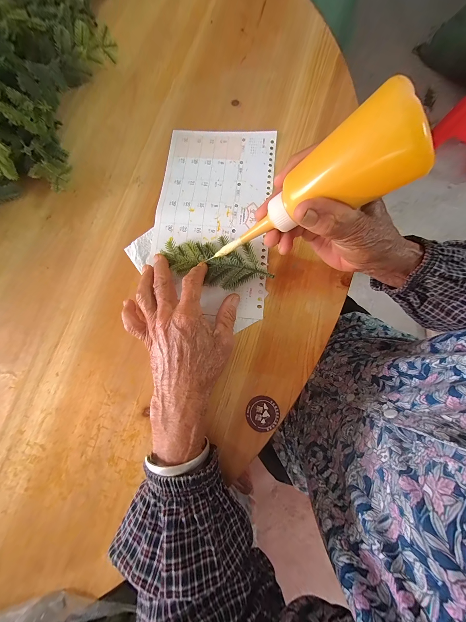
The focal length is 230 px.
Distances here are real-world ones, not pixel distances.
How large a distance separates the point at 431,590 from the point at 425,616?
0.015 metres

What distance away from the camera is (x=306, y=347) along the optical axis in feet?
0.811

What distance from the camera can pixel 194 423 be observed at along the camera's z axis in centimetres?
19.4

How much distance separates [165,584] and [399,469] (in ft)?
0.637

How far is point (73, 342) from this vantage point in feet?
0.844

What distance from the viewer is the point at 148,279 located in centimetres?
24.9

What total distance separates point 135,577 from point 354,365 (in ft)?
1.058

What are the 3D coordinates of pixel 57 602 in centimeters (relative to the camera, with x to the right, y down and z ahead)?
(-15.9, 26.3, 20.6)

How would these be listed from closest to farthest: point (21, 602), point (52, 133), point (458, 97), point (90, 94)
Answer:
point (21, 602) → point (52, 133) → point (90, 94) → point (458, 97)

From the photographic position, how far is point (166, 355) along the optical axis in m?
0.209

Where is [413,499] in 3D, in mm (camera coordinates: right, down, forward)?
(129, 135, 163)

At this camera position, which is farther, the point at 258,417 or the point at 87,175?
the point at 87,175

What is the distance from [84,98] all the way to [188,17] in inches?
8.13

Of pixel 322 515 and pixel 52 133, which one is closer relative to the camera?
pixel 322 515

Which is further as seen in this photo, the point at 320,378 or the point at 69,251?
the point at 320,378

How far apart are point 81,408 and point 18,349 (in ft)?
0.336

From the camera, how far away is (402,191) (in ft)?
3.214

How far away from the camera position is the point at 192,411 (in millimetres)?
194

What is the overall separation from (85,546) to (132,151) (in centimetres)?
45.3

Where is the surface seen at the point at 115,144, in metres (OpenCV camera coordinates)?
(-0.163, -0.230, 0.315)

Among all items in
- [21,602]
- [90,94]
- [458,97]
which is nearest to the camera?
[21,602]

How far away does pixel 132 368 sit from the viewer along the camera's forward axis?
9.94 inches

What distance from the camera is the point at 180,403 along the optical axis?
0.194m
